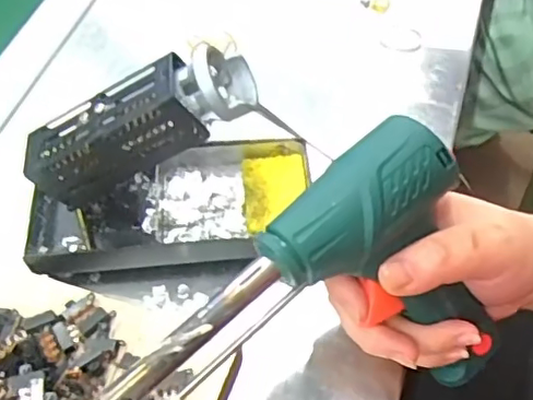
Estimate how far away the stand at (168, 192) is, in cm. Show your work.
Endpoints: (24, 175), (310, 175)
Physical size ≈ 15.8 cm
Size in the image = 310 - 24 = 286 px
Focal length ≈ 630 px
Distance from the camera = focal length × physical size / size in the image = 630 × 15.8 / 286 = 34.8 cm
